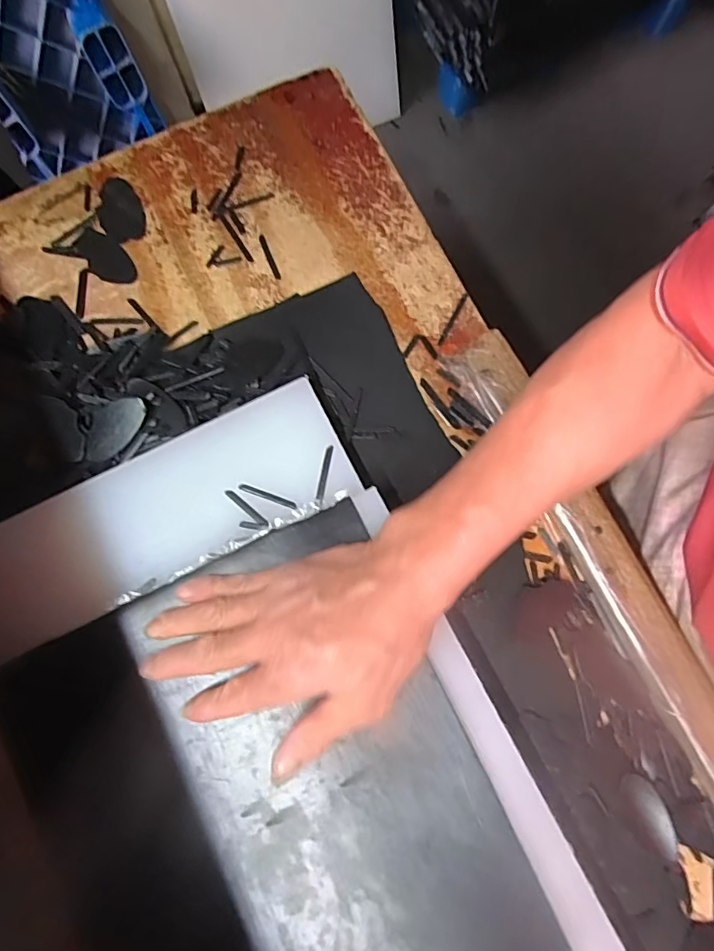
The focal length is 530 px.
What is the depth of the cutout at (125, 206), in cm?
43.0
